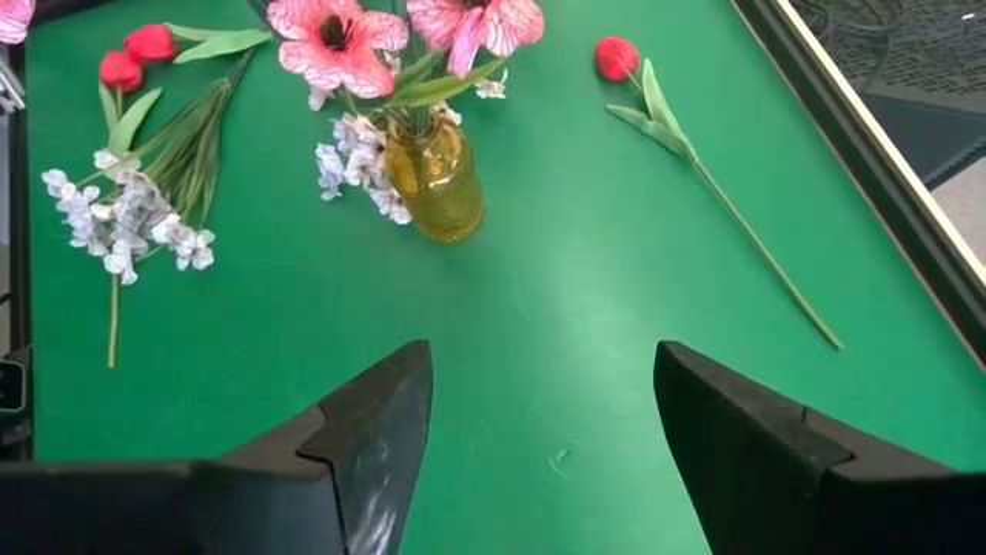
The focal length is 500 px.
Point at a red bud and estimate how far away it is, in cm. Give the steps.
Pixel: (618, 57)
Endpoints: (617, 37), (617, 82)
Size in the image = 82 - 37 = 45 px
Actual size ≈ 4.1 cm
Depth = focal length · actual size / size in the image = 500 · 4.1 / 45 = 45.6 cm
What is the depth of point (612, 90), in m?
0.465
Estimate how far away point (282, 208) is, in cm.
45.6
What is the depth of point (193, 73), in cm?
51.4
